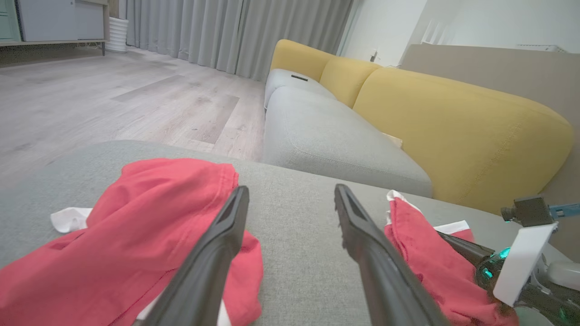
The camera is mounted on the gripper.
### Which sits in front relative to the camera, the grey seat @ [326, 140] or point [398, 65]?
grey seat @ [326, 140]

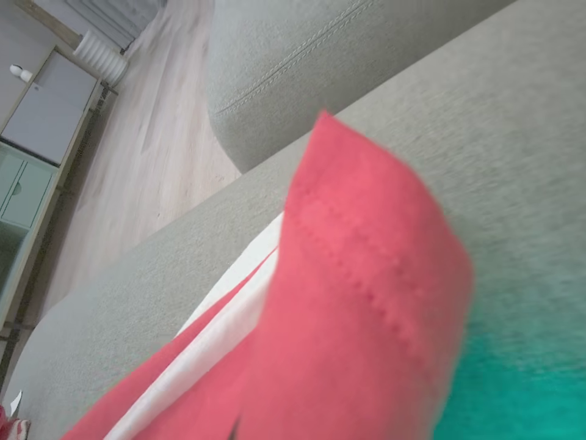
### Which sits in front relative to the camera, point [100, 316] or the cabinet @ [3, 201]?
point [100, 316]

